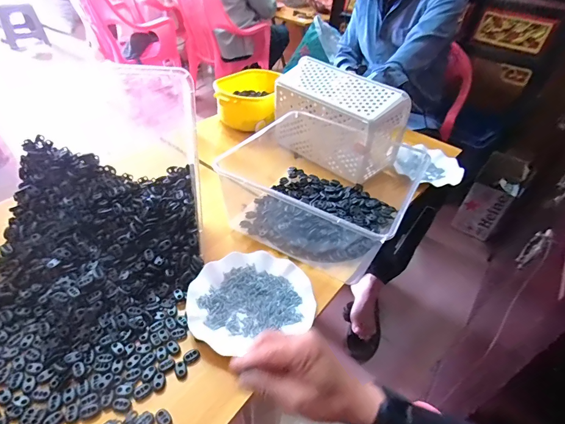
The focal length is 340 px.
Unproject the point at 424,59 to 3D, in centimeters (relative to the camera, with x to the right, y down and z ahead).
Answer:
(44.1, -47.2, 110.3)

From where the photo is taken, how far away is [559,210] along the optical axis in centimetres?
87.0

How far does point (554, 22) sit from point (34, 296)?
1625 millimetres

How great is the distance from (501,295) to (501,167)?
696mm

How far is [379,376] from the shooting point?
980mm

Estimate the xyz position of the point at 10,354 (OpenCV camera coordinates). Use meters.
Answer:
(-0.346, 0.181, 0.425)

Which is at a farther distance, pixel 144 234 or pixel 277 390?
pixel 144 234

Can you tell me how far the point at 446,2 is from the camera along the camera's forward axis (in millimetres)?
1067

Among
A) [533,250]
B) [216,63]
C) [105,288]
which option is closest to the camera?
[105,288]

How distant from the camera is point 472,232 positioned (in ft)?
4.85

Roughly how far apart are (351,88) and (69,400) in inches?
28.78

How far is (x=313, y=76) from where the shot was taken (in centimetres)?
81.3

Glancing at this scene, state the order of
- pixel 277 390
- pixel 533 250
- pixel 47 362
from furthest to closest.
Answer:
pixel 533 250 → pixel 47 362 → pixel 277 390

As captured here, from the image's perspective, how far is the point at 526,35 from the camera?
4.118 feet

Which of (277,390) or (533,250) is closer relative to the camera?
(277,390)

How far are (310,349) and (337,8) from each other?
1.71m

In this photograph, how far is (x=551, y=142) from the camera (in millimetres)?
1195

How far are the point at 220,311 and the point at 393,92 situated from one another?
0.57m

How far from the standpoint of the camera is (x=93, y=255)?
1.673 feet

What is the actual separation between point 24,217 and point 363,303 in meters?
0.89

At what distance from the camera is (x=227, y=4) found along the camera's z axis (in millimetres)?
1762

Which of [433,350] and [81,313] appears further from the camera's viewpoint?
[433,350]

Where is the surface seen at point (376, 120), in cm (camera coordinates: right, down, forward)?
(18.7, -18.2, 70.3)
